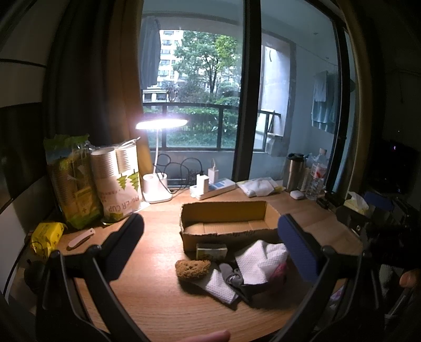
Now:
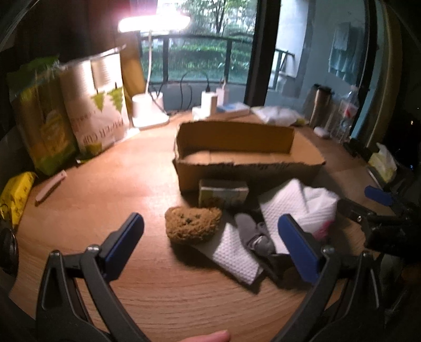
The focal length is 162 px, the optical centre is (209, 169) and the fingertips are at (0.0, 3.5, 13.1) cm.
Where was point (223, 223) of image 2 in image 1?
[212, 269]
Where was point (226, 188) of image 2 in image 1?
[213, 248]
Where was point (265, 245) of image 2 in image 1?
[237, 280]
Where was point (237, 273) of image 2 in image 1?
[220, 297]
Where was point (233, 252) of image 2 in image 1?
[218, 285]
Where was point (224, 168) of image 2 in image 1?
[211, 237]
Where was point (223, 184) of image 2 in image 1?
[211, 246]
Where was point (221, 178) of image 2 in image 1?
[210, 242]
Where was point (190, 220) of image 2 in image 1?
[191, 266]
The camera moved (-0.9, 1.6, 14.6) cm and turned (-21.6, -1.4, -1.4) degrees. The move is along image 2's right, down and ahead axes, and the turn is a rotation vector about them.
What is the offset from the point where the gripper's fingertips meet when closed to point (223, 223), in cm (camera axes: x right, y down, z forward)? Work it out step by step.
In image 1: (212, 269)
Lens distortion: too large to triangulate
Depth ≈ 20.7 cm
Right of the camera ≈ 1.9 cm
Down from the camera ≈ 7.2 cm
Offset = (right, down, depth) - fingertips = (1.9, 7.2, 20.7) - (0.0, 3.5, 13.1) = (1.9, 3.7, 7.6) cm
If I closed now, would that point be between the fingertips? no
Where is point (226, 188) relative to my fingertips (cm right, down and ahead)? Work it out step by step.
In image 1: (213, 248)
Lens distortion: small
Corrected for the turn = (213, 248) rotated by (21.6, 1.4, 1.4) degrees = (215, 182)
Disparity in x = 215 - 226 = -11 px
Pixels from centre = 215 - 209 = 6 px
Depth = (focal length × move right - pixels from centre × move ahead) / disparity = (162 × (-0.9) - 6 × 14.6) / (-11) = (-145.8 - 87.6) / (-11) = -233.4 / (-11) = 21.2 cm
Right of the camera = (x - centre x) × depth / focal length = (226 - 209) × 21.2 / 162 = 2.2 cm
Down from the camera = (y - centre y) × depth / focal length = (188 - 169) × 21.2 / 162 = 2.5 cm
Offset = (right, down, depth) - fingertips = (2.2, 2.5, 21.2) - (0.0, 3.5, 13.1) = (2.2, -1.0, 8.1) cm
If I closed now, would that point be between the fingertips? no
